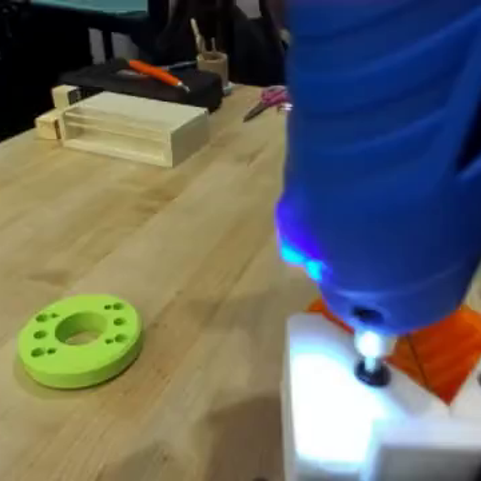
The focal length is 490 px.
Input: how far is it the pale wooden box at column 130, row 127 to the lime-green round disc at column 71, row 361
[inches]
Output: 16.5
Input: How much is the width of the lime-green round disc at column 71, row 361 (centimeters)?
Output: 8.7
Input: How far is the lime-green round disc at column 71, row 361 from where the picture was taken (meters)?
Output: 0.341
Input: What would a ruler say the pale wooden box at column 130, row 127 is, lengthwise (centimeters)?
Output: 21.3
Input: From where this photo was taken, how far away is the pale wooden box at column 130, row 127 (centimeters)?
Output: 67.6
